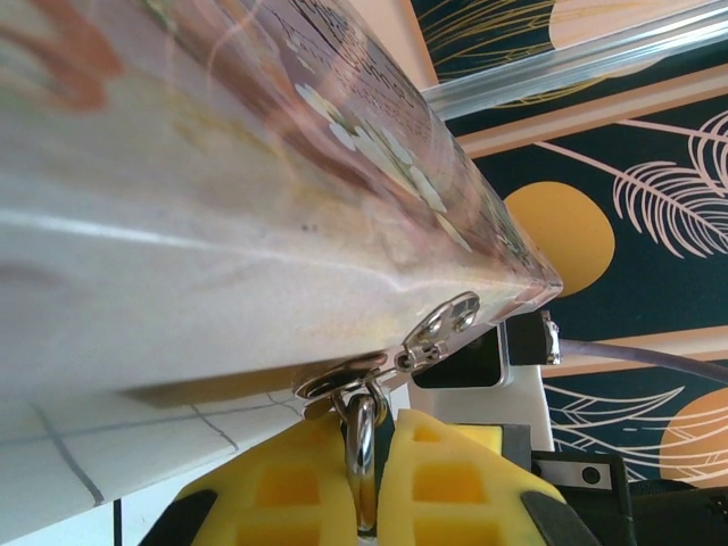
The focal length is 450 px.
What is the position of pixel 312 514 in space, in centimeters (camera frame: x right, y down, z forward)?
(-0.7, 3.2, 5.9)

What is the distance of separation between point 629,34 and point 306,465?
779 millimetres

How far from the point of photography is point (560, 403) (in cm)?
62.9

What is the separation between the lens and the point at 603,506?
15.6 cm

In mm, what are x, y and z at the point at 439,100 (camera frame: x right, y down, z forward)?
(126, -283, 726)

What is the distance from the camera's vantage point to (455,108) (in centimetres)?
72.8

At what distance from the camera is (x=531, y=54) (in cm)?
66.3

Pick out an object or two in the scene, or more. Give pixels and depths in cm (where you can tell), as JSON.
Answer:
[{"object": "hasp", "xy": [438, 328]}, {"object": "padlock", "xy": [361, 410], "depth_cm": 7.5}]

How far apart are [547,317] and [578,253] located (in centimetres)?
50.8

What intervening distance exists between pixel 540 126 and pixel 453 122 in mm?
137

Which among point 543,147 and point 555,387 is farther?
point 543,147

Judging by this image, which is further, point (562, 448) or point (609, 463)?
point (562, 448)

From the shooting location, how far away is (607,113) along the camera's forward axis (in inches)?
25.89

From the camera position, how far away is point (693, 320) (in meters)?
0.59

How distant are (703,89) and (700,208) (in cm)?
16.9

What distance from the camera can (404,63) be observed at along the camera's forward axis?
2.139 ft

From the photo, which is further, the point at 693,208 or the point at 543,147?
the point at 543,147

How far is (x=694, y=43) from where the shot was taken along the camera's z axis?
24.52 inches
